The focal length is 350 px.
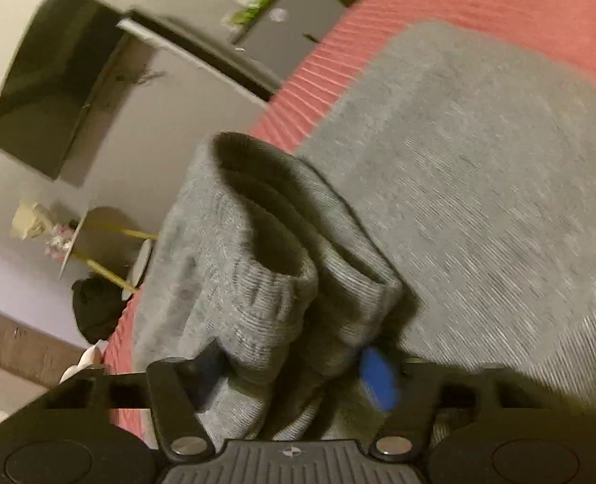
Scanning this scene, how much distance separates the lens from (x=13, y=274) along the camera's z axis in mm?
2003

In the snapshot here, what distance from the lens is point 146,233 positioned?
202.4 centimetres

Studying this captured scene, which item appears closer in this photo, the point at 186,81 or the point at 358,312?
the point at 358,312

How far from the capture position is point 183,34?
1.327 m

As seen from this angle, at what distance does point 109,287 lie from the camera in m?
1.987

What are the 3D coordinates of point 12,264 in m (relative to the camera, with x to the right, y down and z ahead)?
(-2.118, 0.122, 1.962)

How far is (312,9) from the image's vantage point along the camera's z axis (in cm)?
118.6

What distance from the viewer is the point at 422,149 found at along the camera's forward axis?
0.564 feet

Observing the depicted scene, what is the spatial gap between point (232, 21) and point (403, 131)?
1.611m

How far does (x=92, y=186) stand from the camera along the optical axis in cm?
188.3

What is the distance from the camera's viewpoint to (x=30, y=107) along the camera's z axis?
1.441m

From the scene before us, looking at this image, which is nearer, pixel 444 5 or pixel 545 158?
pixel 545 158

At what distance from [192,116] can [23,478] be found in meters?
1.997

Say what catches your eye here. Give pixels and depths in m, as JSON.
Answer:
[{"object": "pants", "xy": [474, 189], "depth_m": 0.143}]

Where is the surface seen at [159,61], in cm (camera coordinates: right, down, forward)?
(-72.9, -98.1, 159.5)

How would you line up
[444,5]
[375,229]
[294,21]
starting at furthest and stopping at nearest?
[294,21], [444,5], [375,229]

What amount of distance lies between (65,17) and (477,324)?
6.851ft

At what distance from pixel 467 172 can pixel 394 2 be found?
0.359 metres
